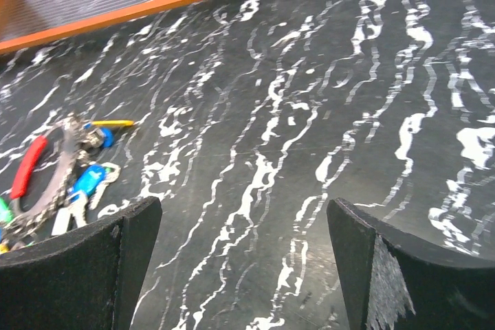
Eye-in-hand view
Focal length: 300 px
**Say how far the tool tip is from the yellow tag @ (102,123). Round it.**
0.28 m

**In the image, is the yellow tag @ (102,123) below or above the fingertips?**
above

